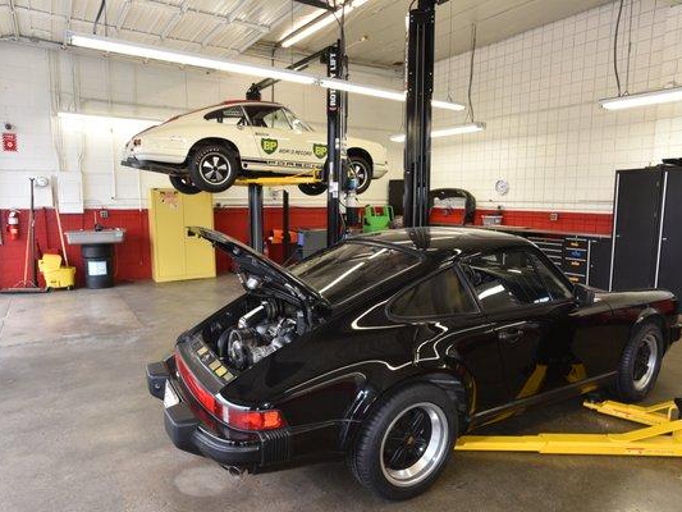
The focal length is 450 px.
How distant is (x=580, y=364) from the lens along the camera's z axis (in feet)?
9.11

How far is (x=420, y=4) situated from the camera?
4757mm

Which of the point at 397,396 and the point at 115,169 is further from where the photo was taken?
the point at 115,169

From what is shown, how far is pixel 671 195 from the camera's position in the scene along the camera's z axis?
20.0ft

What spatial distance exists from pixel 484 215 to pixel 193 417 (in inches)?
344

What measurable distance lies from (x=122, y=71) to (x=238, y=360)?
25.3 ft

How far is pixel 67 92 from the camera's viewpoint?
7.66 meters

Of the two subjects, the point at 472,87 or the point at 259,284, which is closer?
the point at 259,284

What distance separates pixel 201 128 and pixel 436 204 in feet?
21.1

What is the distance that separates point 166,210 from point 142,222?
0.59 metres

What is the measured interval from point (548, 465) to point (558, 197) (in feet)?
23.0

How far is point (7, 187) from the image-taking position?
7317 mm

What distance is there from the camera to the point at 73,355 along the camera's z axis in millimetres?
4286

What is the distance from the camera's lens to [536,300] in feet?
8.66

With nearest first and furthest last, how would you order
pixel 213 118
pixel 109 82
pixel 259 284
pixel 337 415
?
pixel 337 415
pixel 259 284
pixel 213 118
pixel 109 82

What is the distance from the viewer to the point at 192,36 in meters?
6.88

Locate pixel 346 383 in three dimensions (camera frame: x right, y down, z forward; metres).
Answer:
(0.02, 0.53, 1.90)

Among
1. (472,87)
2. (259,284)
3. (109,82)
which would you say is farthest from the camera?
(472,87)

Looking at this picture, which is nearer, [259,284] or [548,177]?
[259,284]

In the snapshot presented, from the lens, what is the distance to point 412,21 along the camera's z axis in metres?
4.78

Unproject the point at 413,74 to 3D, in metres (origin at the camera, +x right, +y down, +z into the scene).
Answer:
(0.78, -1.93, 4.84)

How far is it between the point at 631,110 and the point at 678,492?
6872mm

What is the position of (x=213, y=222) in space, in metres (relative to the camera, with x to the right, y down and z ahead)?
(-2.49, -0.66, 8.80)
